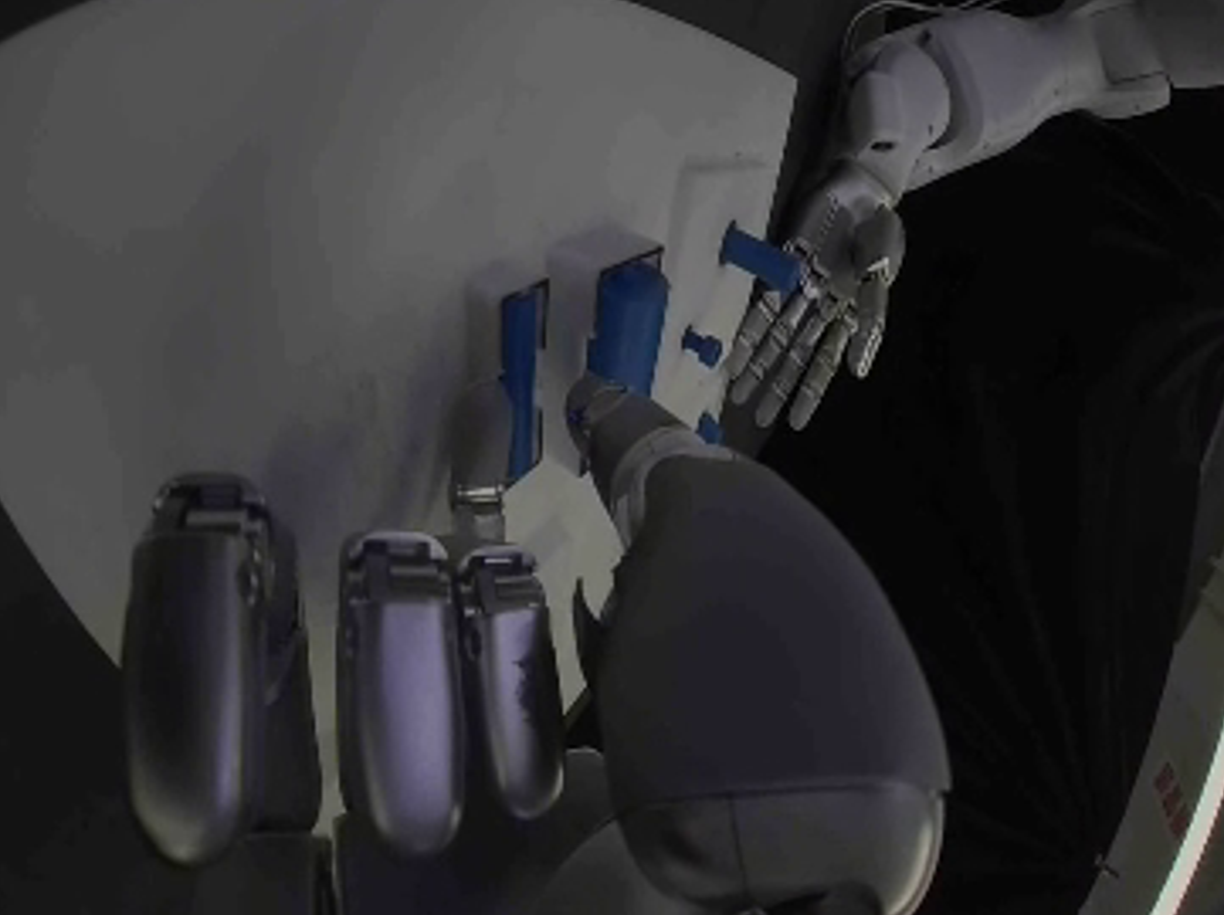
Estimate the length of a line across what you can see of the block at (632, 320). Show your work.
Actual size ~ 2.2 cm
Edge pixels: (596, 315), (663, 325)
Size in pixels = sqrt((663 - 596)**2 + (325 - 315)**2) = 68 px
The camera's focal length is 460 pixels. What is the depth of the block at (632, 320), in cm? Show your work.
Distance = focal length * actual size / size in pixels = 460 * 2.2 / 68 = 14.9 cm
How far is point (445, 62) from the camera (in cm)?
8.5
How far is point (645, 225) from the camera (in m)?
0.173
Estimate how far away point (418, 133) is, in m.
0.089
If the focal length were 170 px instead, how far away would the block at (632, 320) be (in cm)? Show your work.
Distance = focal length * actual size / size in pixels = 170 * 2.2 / 68 = 5.5 cm
